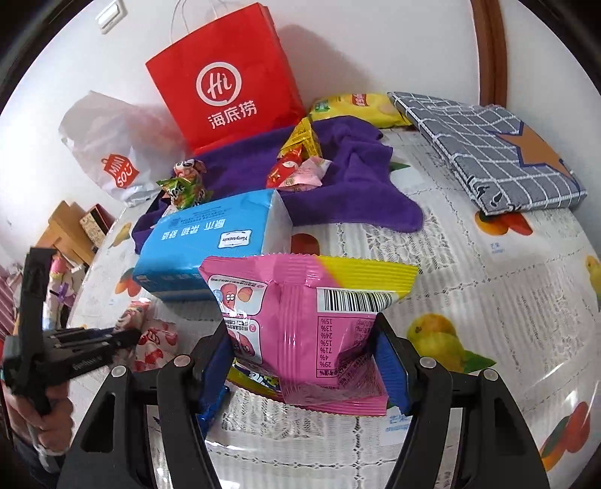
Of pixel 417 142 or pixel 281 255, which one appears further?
pixel 417 142

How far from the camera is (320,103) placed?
35.6 cm

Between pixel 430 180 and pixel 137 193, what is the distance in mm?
566

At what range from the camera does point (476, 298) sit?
145mm

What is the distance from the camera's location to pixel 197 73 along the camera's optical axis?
0.26m

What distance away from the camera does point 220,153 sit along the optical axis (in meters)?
0.38

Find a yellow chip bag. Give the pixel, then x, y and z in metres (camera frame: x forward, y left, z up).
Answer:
(357, 107), at (0.340, -0.093, 0.260)

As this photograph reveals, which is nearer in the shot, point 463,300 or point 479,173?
point 463,300

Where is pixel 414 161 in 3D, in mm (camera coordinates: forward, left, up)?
(264, -144, 124)

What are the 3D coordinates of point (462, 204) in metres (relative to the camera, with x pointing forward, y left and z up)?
(0.202, -0.168, 0.055)

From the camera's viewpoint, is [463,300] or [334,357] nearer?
[334,357]

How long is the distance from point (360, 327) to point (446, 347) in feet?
0.32

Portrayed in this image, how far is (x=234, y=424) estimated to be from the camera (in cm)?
13.2

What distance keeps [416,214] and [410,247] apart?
3.6 cm

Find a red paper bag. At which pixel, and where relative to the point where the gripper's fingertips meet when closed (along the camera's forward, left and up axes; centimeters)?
(225, 79), offset (15.0, 12.8, 32.1)

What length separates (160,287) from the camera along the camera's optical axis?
0.20m

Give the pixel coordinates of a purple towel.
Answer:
(338, 177)

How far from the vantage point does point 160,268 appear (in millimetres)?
178

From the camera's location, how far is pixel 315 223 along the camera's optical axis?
239 millimetres

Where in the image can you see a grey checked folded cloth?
(496, 151)

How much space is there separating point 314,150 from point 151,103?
44.6 cm

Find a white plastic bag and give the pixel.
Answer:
(113,151)
